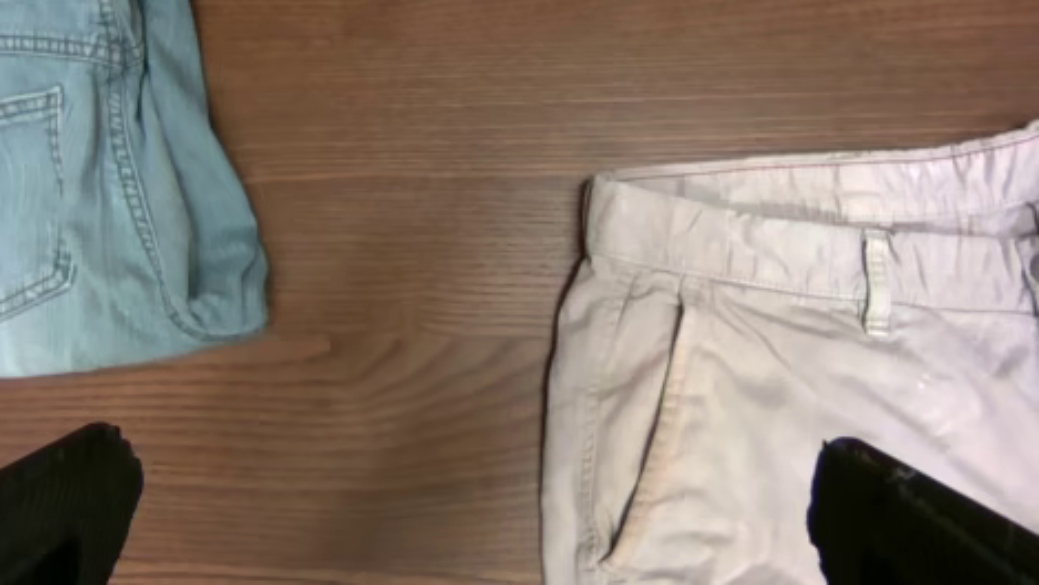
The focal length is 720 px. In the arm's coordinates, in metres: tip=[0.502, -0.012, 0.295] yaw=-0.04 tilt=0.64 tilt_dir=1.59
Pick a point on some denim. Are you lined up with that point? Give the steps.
Denim: at (16, 220)
Where the gripper would land, going straight down: (494, 373)
Offset right in the picture ≈ -0.258 m
Offset up in the picture ≈ 0.079 m
Picture right, in the arm's axes = (cos(yaw), sin(yaw)) = (cos(-0.04), sin(-0.04)) = (0.999, -0.040)
Picture up, in the arm's axes = (-sin(yaw), cos(yaw)) = (0.040, 0.999)
Move = offset right * picture right + offset up * picture up = -0.258 * (0.999, -0.040) + 0.079 * (0.040, 0.999) = (-0.255, 0.089) m
Goal = tip + move = (0.502, -0.012) + (-0.255, 0.089) = (0.247, 0.077) m
Length of the move = sqrt((-0.255)^2 + 0.089^2) = 0.270 m
Lined up (within 0.02 m)? 0.270 >= 0.02, so no
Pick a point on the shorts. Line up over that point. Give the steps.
Shorts: at (911, 300)
Where the gripper would land, going straight down: (494, 373)
Offset right in the picture ≈ 0.223 m
Offset up in the picture ≈ 0.040 m
Picture right, in the arm's axes = (cos(yaw), sin(yaw)) = (cos(-0.04), sin(-0.04)) = (0.999, -0.040)
Picture up, in the arm's axes = (-sin(yaw), cos(yaw)) = (0.040, 0.999)
Move = offset right * picture right + offset up * picture up = 0.223 * (0.999, -0.040) + 0.040 * (0.040, 0.999) = (0.224, 0.031) m
Goal = tip + move = (0.502, -0.012) + (0.224, 0.031) = (0.726, 0.019) m
Length of the move = sqrt(0.224^2 + 0.031^2) = 0.226 m
Lined up already (within 0.02 m)? 0.226 >= 0.02, so no
